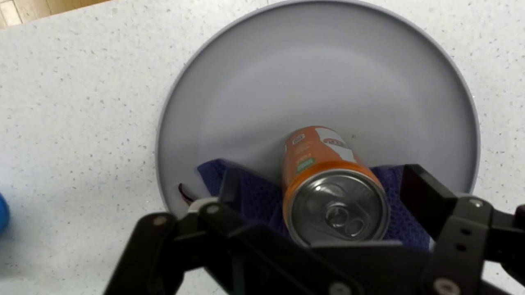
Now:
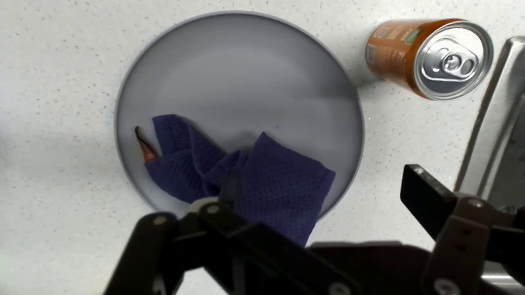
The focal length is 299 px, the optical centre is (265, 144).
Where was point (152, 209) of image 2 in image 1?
hidden
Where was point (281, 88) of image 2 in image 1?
[349, 87]
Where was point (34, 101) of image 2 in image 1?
[68, 174]
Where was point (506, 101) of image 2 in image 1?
out of view
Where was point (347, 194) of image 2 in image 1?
hidden
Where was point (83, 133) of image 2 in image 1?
[125, 199]
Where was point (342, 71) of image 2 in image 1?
[428, 43]
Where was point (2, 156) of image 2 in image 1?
[45, 245]
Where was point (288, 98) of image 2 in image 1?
[360, 98]
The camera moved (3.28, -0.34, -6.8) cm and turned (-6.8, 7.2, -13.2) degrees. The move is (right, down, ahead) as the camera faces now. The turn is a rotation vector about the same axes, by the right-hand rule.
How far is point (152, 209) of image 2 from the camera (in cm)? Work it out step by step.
Match in image 1: hidden, so can't triangulate
Estimated depth ≈ 35.3 cm
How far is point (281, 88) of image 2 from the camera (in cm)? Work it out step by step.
Match in image 1: (349, 87)
Lens distortion: small
With the camera's turn undone = (349, 87) rotated by (6.8, -7.2, 13.2) degrees = (326, 68)
Disparity in x = 326 − 281 = 45 px
Pixels from centre = 326 − 265 = 61 px
Depth = (focal length × move right − pixels from centre × move ahead) ÷ disparity = (299 × 3.28 − 61 × (-6.8)) ÷ 45 = (980.72 − (-414.8)) ÷ 45 = 1395.52 ÷ 45 = 31.0 cm
